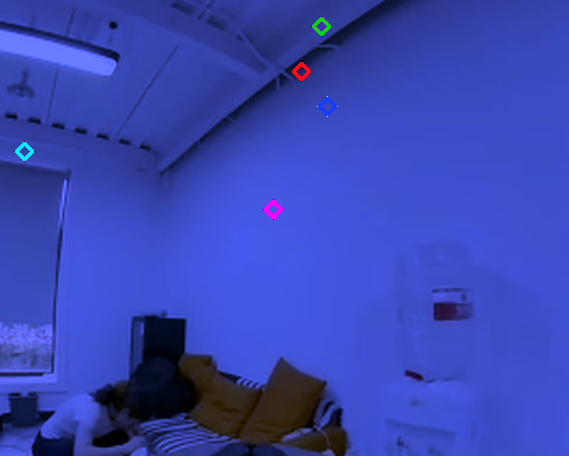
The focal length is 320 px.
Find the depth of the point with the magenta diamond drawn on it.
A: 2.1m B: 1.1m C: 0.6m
A: 2.1m
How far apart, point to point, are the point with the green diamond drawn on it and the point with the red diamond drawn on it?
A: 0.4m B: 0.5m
A: 0.4m
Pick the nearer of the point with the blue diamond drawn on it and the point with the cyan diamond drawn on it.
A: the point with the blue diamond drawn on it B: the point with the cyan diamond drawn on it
A: the point with the blue diamond drawn on it
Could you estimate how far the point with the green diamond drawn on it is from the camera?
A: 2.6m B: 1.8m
B: 1.8m
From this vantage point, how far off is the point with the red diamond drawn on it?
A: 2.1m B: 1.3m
A: 2.1m
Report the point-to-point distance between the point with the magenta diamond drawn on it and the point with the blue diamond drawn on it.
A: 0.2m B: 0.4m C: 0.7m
C: 0.7m
